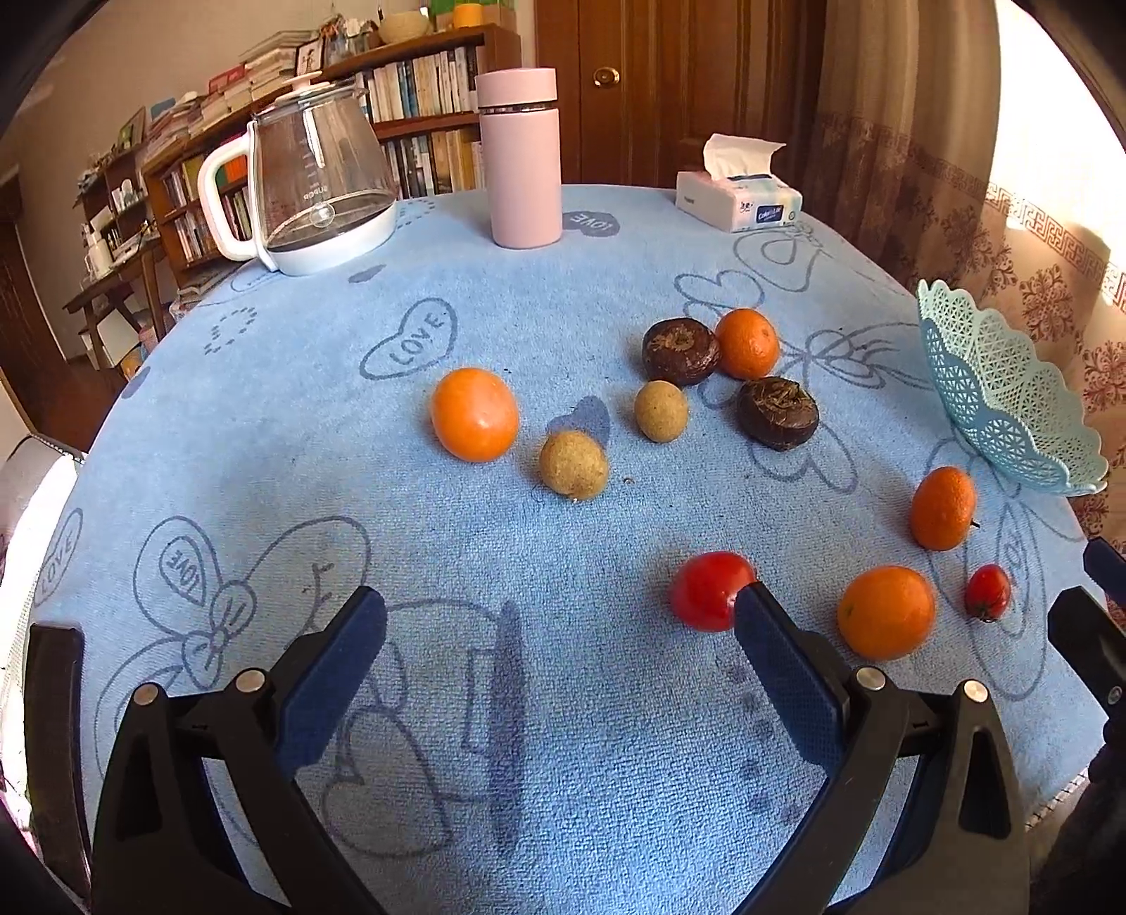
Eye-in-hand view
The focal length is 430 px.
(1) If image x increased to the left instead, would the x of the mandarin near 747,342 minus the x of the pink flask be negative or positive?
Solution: negative
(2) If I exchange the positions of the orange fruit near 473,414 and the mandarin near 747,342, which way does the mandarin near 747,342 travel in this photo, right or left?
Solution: left
